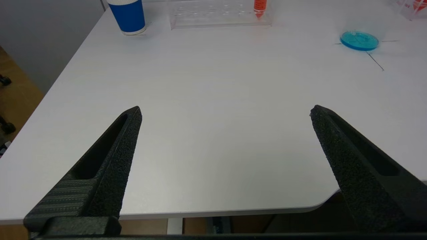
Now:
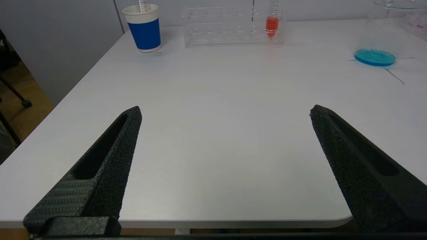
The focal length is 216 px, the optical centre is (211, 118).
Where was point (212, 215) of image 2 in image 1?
[202, 206]
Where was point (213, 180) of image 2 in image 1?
[202, 173]
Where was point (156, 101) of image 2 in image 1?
[145, 92]
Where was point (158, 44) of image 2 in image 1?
[143, 25]
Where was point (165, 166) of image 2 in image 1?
[157, 161]
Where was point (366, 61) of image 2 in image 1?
[350, 45]
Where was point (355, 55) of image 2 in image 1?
[341, 38]
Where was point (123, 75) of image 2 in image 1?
[109, 62]
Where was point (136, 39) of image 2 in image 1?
[119, 21]
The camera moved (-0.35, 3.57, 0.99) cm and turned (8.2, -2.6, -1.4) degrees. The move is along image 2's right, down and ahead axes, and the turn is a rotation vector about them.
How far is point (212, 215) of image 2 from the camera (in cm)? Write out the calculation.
Same point in image 1: (202, 206)
Lens distortion: small
With the camera's turn undone = (202, 206) rotated by (-8.2, 2.6, 1.4) degrees = (209, 244)
Parallax in y = 244 - 215 = 29 px
Pixels from centre = 244 - 118 = 126 px
Depth = (focal length * move down - pixels from centre * move ahead) / parallax = (216 * 3.57 - 126 * 0.99) / 29 = (771.12 - 124.74) / 29 = 646.38 / 29 = 22.3 cm
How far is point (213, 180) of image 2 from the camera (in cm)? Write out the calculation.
Same point in image 1: (202, 173)
Lens distortion: small
With the camera's turn undone = (202, 173) rotated by (-8.2, 2.6, 1.4) degrees = (210, 207)
Parallax in y = 207 - 180 = 27 px
Pixels from centre = 207 - 118 = 89 px
Depth = (focal length * move down - pixels from centre * move ahead) / parallax = (216 * 3.57 - 89 * 0.99) / 27 = (771.12 - 88.11) / 27 = 683.01 / 27 = 25.3 cm
